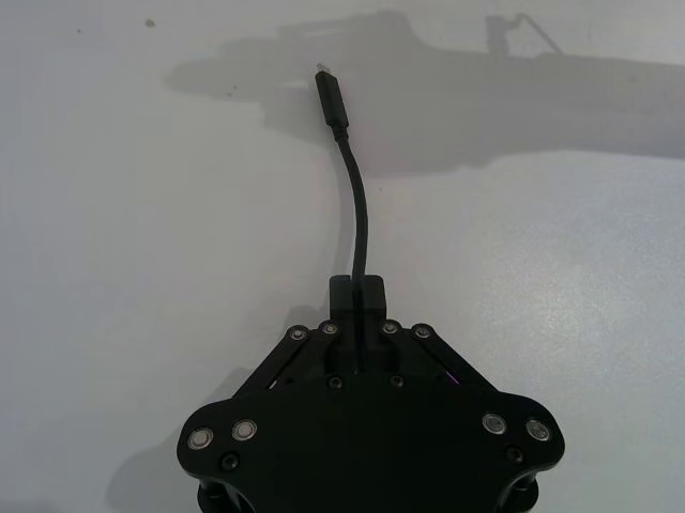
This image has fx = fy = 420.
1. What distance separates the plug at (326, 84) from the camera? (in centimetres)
Roughly 21.6 centimetres.
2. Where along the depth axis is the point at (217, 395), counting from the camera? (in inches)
Roughly 7.1 inches.
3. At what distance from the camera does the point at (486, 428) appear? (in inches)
Maybe 4.0 inches.
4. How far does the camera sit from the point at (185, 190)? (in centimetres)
It's 21.1 centimetres away.
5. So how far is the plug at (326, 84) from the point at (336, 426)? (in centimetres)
Estimated: 17.3 centimetres.
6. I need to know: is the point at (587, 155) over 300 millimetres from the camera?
no
